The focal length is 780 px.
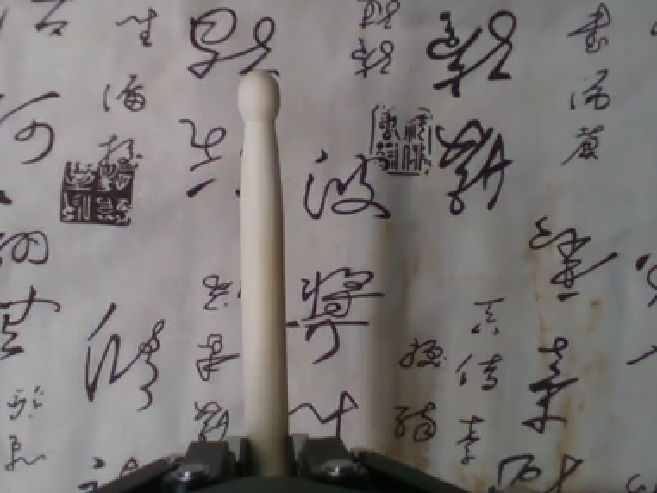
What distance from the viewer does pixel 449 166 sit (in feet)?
1.168

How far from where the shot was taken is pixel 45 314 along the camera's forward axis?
34.4 cm

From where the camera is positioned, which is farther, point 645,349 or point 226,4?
point 645,349

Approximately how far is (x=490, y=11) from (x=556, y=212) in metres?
0.096

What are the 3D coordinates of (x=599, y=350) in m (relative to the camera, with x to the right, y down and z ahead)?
(0.123, 0.047, 0.366)

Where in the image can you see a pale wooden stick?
[262,261]

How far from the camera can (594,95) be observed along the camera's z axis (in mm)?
361

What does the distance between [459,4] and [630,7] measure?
3.02 inches

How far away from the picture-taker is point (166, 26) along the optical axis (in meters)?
0.343

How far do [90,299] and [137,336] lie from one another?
1.06 inches

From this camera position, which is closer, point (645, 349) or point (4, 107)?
point (4, 107)

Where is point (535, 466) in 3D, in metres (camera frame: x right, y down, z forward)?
(0.094, 0.100, 0.365)

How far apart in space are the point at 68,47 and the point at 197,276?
0.118 meters

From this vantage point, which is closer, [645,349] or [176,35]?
[176,35]

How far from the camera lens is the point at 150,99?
344 millimetres

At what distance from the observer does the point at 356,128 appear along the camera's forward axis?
1.157 feet

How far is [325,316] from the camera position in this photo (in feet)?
1.165

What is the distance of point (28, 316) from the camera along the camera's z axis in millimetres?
343
